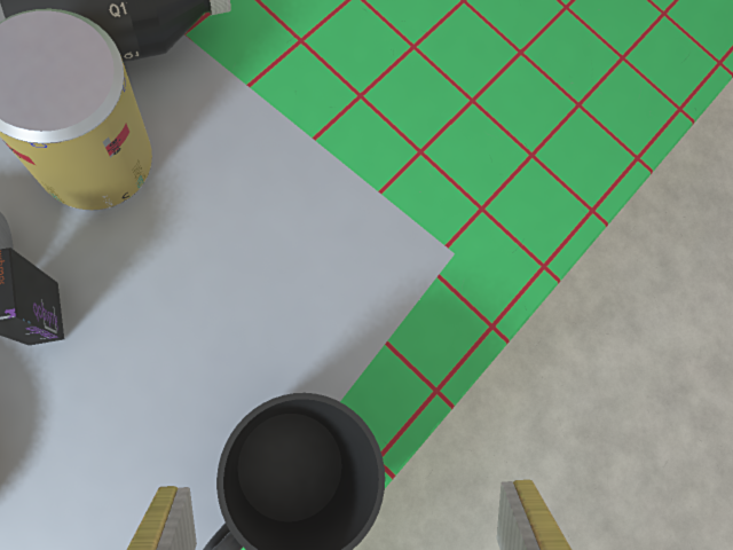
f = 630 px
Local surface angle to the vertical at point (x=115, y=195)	0 deg
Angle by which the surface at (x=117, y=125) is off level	90 deg
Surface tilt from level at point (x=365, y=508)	86 deg
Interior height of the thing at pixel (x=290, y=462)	83 mm
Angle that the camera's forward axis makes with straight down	17 deg
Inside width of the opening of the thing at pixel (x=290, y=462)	75 mm
